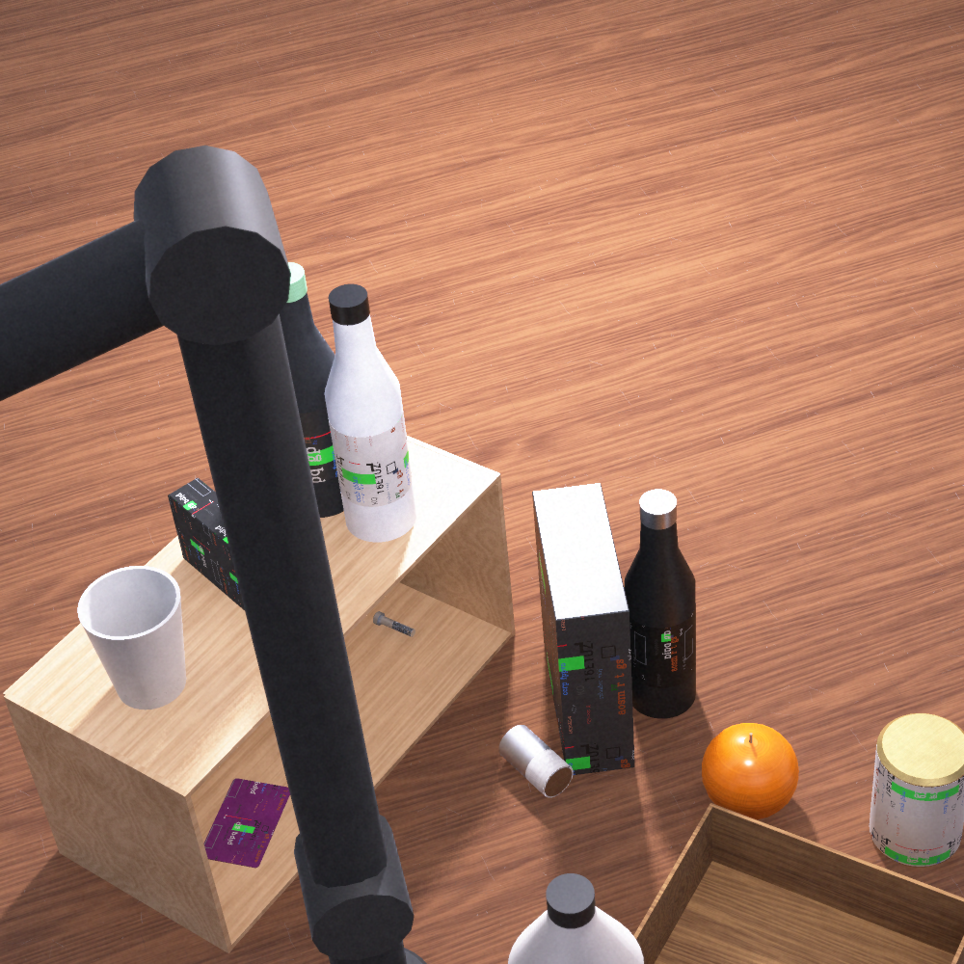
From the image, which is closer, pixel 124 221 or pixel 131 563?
pixel 131 563

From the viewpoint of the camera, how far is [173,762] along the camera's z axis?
1452 mm

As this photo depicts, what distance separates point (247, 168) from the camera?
40.42 inches

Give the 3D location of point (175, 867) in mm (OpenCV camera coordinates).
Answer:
(-238, 299, 1515)

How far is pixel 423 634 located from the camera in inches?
70.72

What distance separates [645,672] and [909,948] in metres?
0.319

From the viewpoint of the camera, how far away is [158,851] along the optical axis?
1517mm

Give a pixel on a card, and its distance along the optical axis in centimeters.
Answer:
(246, 822), 164.8 centimeters

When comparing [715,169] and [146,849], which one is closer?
[146,849]

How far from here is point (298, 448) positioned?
1.099 metres

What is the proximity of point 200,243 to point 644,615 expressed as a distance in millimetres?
749

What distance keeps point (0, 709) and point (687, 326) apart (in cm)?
83.5

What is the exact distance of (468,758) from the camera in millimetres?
1690

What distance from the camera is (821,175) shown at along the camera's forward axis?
2313mm

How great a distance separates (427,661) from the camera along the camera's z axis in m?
1.771

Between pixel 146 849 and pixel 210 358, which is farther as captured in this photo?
pixel 146 849

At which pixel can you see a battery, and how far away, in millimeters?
(535, 761), 1641 millimeters

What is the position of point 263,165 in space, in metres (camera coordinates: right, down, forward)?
(-0.271, -0.394, 2.423)

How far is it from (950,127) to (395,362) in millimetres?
773
